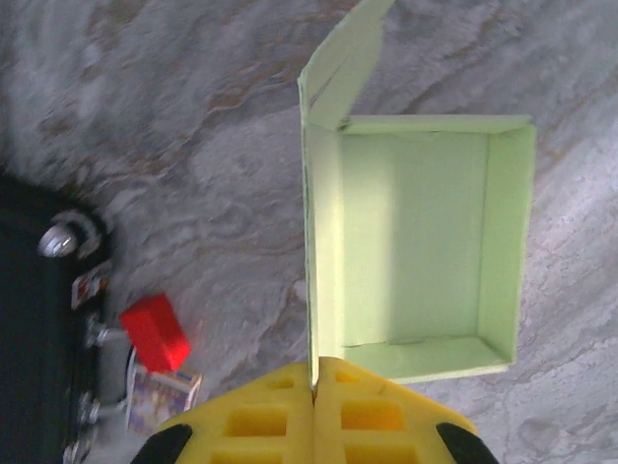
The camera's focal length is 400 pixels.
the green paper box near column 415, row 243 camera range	25.8 centimeters
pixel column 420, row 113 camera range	25.4 centimeters
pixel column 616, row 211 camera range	24.8 centimeters
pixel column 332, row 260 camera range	24.8 centimeters
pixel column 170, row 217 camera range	31.8 centimeters
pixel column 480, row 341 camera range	26.3 centimeters
